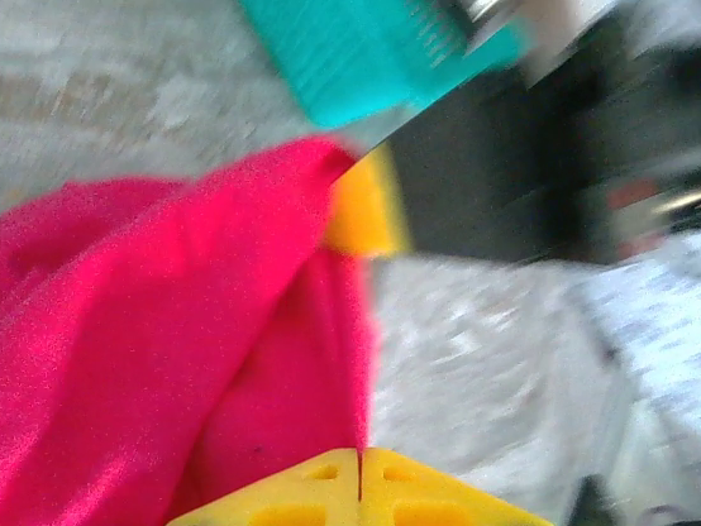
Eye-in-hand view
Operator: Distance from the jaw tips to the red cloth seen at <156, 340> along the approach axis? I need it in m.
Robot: Looks like 0.078 m.
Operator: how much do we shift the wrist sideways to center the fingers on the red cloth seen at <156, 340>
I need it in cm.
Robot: That's 7.0 cm to the left.
